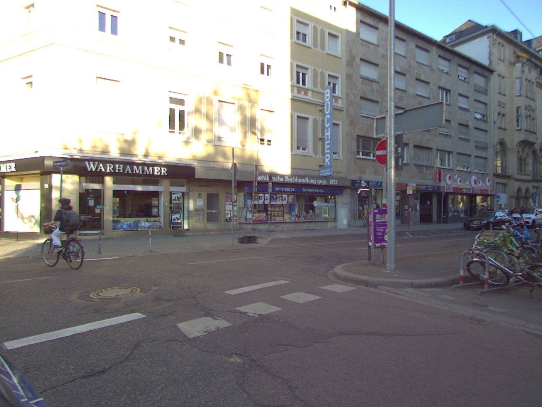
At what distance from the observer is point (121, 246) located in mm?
13754

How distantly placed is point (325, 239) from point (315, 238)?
64 cm

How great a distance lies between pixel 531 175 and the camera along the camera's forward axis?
1635 inches

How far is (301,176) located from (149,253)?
1274cm

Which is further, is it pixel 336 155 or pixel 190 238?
pixel 336 155

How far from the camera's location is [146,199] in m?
21.7

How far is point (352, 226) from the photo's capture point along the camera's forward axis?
25.0 metres

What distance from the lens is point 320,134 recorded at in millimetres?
23610

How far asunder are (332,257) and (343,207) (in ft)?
48.6

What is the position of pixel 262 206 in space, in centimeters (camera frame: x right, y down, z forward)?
(-53, 21, 2199)

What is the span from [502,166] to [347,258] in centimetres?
3988

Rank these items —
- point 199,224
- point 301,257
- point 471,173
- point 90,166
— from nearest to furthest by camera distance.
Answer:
point 301,257 → point 90,166 → point 199,224 → point 471,173

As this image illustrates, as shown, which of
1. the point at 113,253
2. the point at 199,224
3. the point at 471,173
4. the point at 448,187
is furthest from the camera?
the point at 471,173

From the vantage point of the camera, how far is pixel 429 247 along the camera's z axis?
1297cm

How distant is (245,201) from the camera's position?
67.3 feet

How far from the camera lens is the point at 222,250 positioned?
13.0m

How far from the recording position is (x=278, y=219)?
72.9ft

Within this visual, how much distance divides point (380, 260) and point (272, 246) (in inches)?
233

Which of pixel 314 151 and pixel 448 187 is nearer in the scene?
pixel 314 151

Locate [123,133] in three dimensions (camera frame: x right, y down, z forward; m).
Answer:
(-7.16, -3.31, 16.58)

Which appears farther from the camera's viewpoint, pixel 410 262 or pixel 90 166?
pixel 90 166

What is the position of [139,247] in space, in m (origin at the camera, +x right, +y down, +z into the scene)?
(-5.22, 1.69, 13.50)

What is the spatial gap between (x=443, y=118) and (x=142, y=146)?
1442 centimetres
